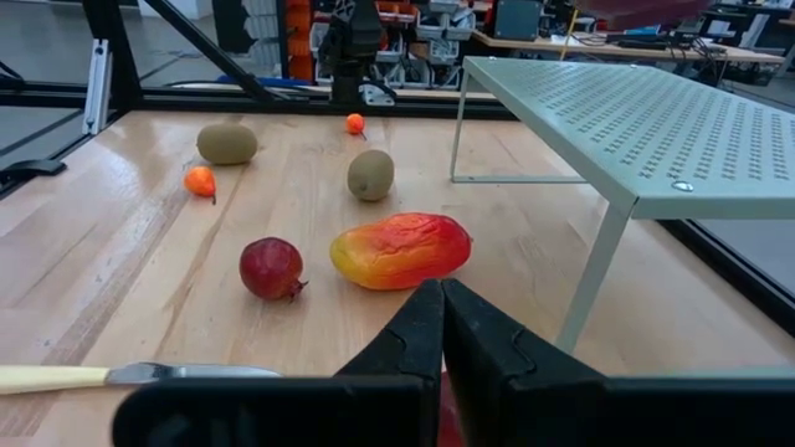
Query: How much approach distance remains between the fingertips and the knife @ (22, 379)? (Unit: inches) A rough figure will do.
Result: 4 in
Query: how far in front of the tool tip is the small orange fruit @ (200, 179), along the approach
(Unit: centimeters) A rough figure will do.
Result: 34 cm
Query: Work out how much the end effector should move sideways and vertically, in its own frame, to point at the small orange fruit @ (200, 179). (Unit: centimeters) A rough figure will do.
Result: left 23 cm, down 5 cm
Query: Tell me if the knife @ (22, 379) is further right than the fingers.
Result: no
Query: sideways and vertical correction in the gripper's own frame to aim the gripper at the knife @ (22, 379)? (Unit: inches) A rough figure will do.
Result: left 10 in, down 5 in
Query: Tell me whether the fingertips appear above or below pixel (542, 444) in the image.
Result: above
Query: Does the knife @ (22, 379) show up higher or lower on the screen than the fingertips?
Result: lower
